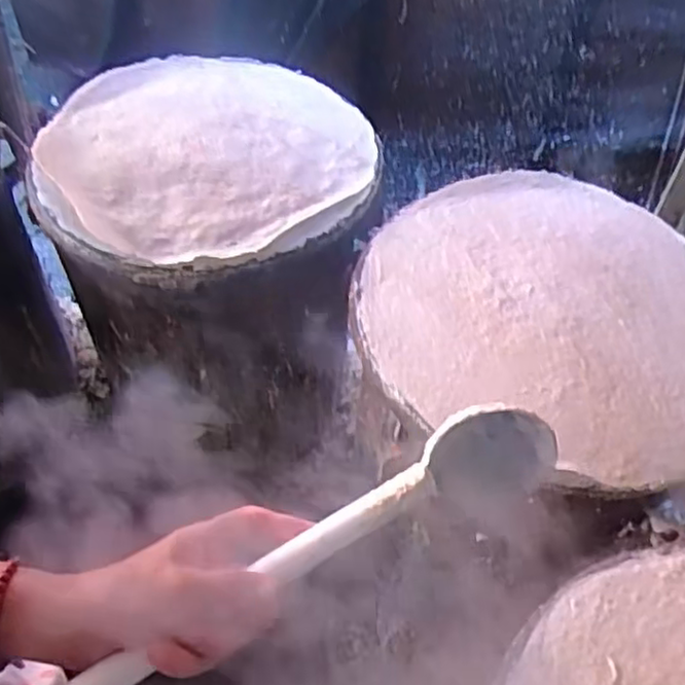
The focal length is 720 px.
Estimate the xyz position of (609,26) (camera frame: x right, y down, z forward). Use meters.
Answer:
(0.532, -0.630, 1.439)

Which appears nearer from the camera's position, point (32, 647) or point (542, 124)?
point (32, 647)

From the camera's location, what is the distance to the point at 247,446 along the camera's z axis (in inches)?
32.56

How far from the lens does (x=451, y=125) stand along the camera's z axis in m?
1.78

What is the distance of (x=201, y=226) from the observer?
2.399 feet

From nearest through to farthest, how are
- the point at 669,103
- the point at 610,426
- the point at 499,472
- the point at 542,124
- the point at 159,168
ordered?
the point at 499,472 → the point at 610,426 → the point at 159,168 → the point at 669,103 → the point at 542,124

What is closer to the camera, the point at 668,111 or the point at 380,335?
the point at 380,335

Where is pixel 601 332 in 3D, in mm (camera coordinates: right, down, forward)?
(240, -9, 671)

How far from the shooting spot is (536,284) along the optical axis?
694mm

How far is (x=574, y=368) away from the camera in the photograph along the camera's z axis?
642 millimetres

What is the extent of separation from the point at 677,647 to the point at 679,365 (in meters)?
0.26

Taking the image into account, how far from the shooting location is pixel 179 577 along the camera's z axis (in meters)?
0.40

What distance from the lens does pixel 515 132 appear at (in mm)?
1698

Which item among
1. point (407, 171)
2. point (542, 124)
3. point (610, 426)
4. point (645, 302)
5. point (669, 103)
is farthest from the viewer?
point (407, 171)

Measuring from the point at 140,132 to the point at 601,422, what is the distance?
58.0 cm

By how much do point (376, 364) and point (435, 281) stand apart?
11.7 centimetres

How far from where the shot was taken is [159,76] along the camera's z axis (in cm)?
90.1

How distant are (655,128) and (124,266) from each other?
121.0 centimetres

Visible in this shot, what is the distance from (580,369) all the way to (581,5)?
44.42 inches

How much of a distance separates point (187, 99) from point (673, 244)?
0.58 m

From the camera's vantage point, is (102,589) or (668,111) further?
(668,111)

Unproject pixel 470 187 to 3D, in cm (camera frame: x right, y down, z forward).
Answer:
(14.2, -17.1, 80.0)

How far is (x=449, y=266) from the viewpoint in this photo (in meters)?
0.72
